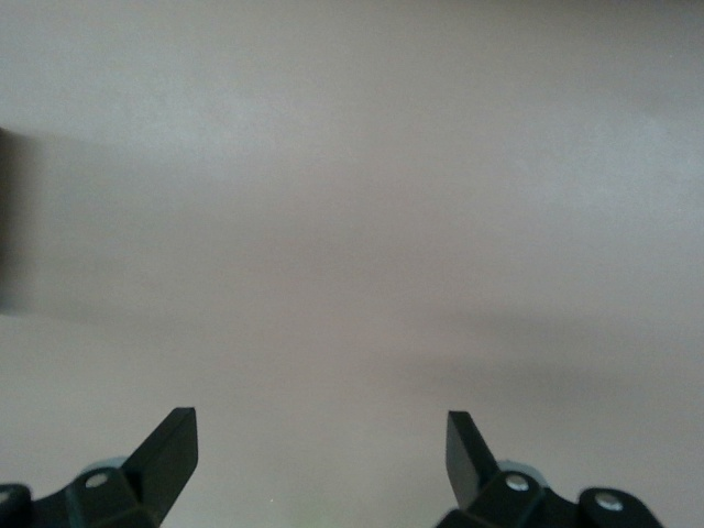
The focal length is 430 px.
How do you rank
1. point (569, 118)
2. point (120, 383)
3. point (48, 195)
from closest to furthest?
point (569, 118) < point (48, 195) < point (120, 383)

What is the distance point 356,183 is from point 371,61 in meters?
0.15

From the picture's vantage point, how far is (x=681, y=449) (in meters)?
0.60

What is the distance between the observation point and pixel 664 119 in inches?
21.00

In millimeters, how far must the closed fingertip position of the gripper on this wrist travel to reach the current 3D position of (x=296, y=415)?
482

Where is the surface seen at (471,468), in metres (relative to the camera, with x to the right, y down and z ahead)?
(0.032, 0.056, 0.117)

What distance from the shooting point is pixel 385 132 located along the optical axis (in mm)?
546

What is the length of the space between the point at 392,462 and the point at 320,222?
36.5cm

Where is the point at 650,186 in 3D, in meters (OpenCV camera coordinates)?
(0.384, -0.103, 0.547)

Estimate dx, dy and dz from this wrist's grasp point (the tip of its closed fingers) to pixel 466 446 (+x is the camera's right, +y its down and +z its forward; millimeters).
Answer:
(43, -8, -41)

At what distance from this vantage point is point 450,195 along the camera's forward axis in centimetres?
55.7

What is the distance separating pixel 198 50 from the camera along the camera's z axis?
1.758ft

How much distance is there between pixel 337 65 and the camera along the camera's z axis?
53.4cm

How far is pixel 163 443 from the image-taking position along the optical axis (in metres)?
0.12

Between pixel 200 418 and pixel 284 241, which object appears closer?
pixel 284 241

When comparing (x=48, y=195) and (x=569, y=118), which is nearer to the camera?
(x=569, y=118)

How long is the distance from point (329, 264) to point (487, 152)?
9.95 inches

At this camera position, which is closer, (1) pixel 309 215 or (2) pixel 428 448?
(1) pixel 309 215

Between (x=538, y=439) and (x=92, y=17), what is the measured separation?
2.706ft

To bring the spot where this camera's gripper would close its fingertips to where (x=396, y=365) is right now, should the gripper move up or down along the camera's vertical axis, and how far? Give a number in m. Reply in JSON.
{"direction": "down", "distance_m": 0.081}

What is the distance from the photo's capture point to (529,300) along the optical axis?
57.7 centimetres

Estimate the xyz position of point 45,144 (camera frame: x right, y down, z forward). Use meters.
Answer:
(-0.411, -0.161, 0.561)

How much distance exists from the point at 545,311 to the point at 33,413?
75.3 centimetres

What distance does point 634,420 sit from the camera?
0.60 m

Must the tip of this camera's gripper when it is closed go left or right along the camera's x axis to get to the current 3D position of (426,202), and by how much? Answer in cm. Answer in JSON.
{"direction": "right", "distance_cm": 10.4}

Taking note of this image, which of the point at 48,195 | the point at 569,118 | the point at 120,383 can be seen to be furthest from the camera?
the point at 120,383

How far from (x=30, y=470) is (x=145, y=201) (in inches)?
17.89
